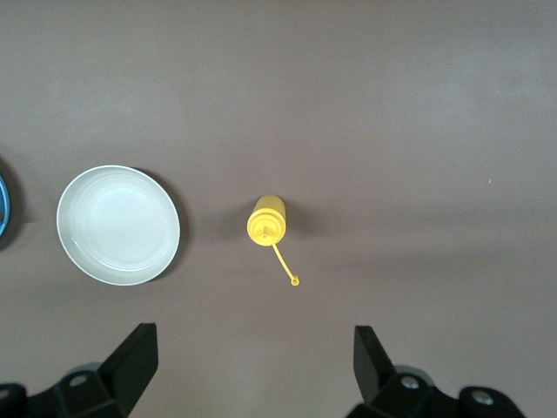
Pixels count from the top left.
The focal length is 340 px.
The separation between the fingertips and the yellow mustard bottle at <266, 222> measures 24.3 centimeters.
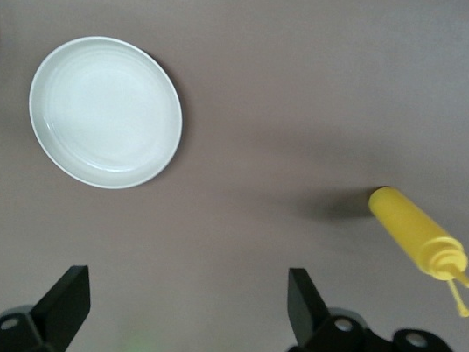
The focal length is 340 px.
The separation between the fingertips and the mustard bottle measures 31.6 centimeters.
